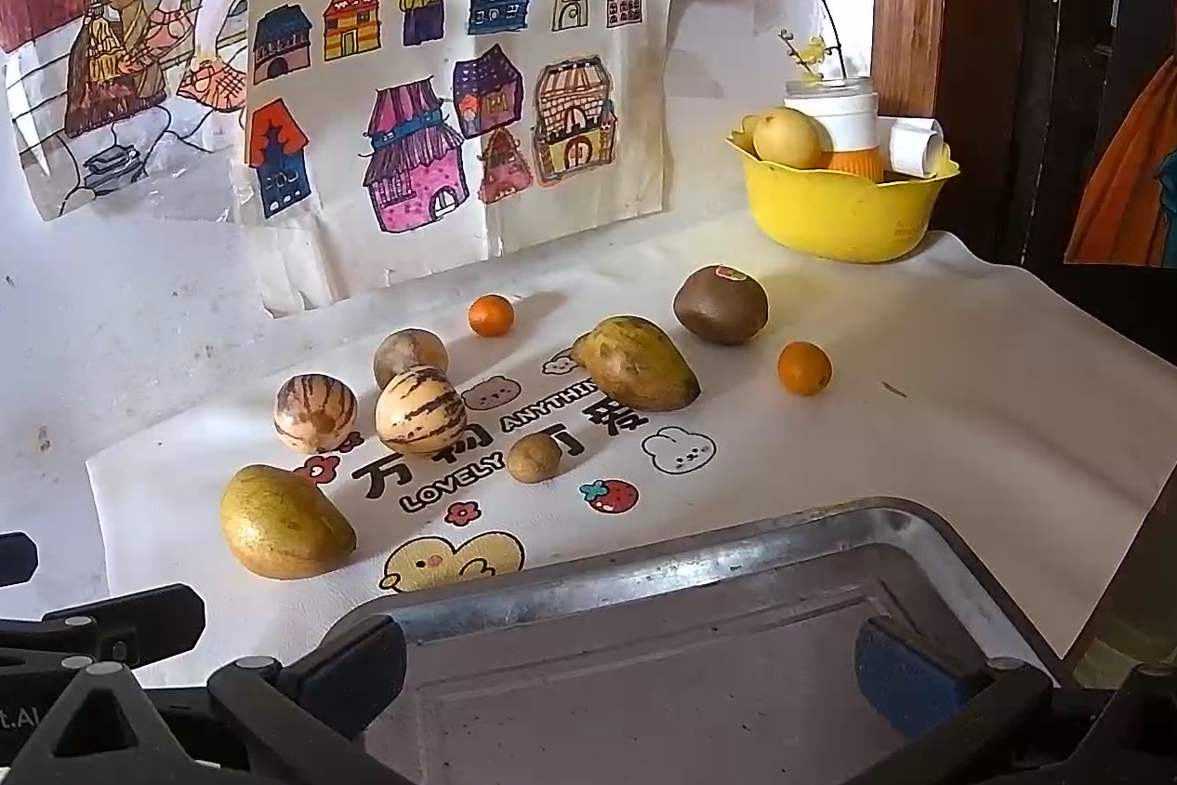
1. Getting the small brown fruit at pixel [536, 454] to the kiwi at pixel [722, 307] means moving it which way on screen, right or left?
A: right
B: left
A
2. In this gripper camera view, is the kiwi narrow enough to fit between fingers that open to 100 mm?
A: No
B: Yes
B
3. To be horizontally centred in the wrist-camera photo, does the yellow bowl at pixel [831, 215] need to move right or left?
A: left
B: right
A
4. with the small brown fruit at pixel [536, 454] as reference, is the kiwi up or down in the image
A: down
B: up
B
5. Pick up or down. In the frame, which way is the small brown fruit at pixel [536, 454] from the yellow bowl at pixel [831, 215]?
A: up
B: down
B
